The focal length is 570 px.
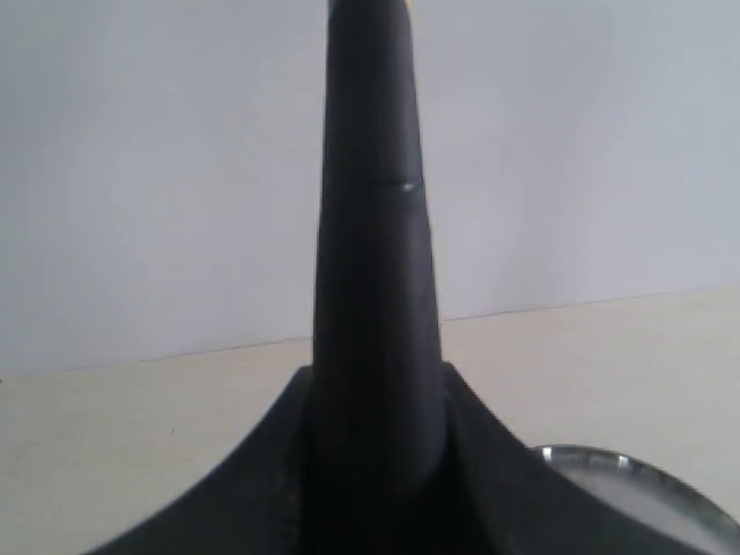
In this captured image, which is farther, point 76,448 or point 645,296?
point 645,296

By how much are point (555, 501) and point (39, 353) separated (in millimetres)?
693

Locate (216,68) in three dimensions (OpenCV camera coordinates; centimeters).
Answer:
(-13.3, -16.1, 50.1)

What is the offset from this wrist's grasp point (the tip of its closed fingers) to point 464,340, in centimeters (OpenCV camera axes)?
(11.7, 7.8, 58.8)

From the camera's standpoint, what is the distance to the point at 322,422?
8.8cm

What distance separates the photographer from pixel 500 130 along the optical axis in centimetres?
59.0

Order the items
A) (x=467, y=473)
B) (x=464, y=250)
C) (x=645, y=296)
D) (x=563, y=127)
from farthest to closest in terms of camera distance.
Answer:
(x=645, y=296) → (x=464, y=250) → (x=563, y=127) → (x=467, y=473)

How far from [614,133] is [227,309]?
18.58 inches

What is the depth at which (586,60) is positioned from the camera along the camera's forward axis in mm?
564

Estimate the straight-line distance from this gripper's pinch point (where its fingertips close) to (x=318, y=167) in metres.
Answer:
0.473

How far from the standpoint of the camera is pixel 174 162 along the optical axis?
54.1 cm

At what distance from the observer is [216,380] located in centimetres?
64.6

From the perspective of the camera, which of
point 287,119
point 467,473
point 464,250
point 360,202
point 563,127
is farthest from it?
point 464,250

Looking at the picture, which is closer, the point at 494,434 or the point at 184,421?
the point at 494,434

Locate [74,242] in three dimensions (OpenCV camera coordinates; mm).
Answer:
(-291, -10, 569)

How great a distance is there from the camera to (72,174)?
52.8 cm

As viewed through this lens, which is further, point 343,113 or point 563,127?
point 563,127

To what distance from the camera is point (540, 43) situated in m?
0.544

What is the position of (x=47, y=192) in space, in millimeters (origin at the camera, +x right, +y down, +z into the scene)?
(-298, -56, 534)

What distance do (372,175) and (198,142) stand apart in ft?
1.551

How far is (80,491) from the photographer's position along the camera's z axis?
0.522 m

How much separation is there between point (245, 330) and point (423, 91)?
34.3 centimetres

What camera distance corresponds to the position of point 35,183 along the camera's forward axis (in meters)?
0.526

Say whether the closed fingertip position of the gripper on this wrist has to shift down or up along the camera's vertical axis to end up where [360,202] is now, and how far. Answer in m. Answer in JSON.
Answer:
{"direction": "up", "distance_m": 0.040}

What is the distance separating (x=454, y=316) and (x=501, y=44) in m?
0.342

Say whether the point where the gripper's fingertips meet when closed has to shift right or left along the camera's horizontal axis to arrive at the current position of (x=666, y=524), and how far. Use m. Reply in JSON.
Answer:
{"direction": "right", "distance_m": 0.253}

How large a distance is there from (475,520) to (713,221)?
78.9 cm
